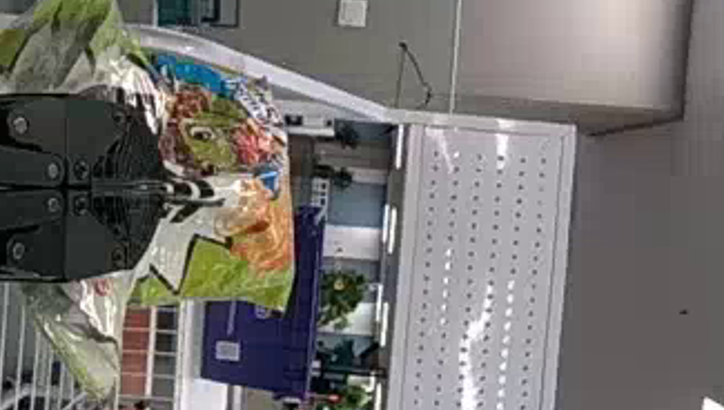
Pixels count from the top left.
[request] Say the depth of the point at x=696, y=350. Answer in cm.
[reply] 209 centimeters.
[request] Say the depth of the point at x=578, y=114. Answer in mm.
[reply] 2426 millimeters.
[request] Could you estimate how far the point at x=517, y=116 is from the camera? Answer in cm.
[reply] 249 centimeters.
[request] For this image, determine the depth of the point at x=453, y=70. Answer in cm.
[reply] 217 centimeters.
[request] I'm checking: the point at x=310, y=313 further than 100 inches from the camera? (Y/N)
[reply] N.
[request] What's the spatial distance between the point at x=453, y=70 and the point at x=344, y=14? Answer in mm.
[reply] 557 millimeters.
